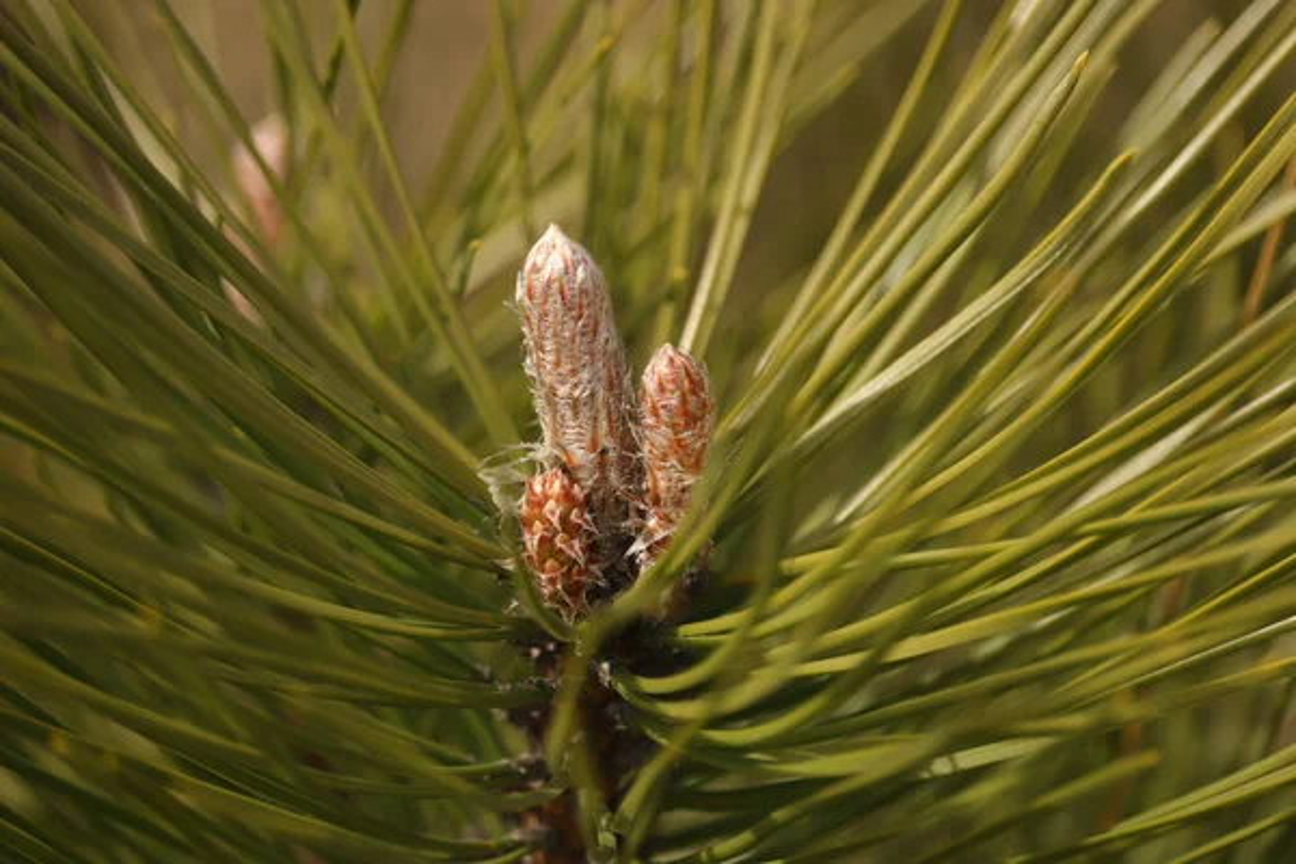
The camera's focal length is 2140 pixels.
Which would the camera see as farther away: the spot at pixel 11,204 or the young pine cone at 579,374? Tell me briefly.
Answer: The young pine cone at 579,374 is the farther one.
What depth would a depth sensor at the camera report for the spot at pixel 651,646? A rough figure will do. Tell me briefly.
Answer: Maybe 8 in.
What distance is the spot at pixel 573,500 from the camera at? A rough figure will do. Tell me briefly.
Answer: 8 in.
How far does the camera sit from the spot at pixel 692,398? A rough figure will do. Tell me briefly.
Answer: Somewhere near 8 in.
